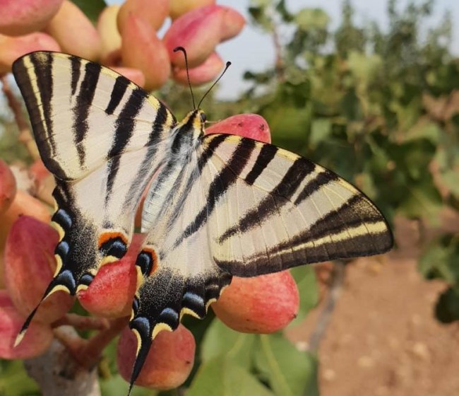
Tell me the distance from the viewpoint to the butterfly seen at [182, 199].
17.6 cm
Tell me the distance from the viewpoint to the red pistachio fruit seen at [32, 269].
17.0 cm
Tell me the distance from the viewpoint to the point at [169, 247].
17.2 cm
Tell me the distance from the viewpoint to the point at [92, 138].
17.4 cm
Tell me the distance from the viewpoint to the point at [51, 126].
17.3 cm
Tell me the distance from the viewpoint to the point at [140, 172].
17.8 cm
